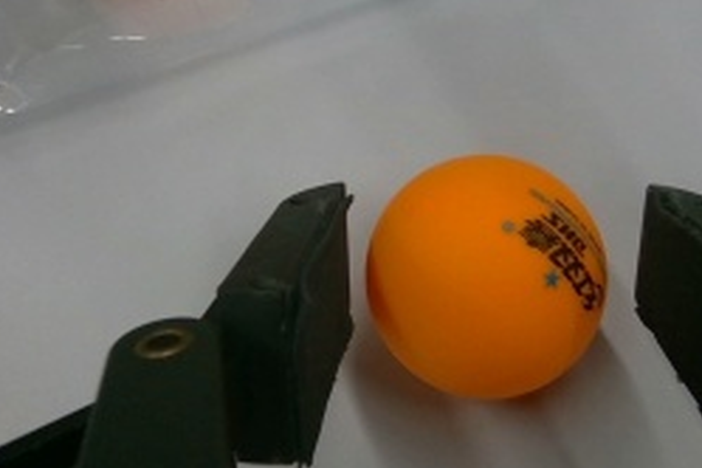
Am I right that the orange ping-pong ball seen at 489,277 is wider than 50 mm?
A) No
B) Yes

A

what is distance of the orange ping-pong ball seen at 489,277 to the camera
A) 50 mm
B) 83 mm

B

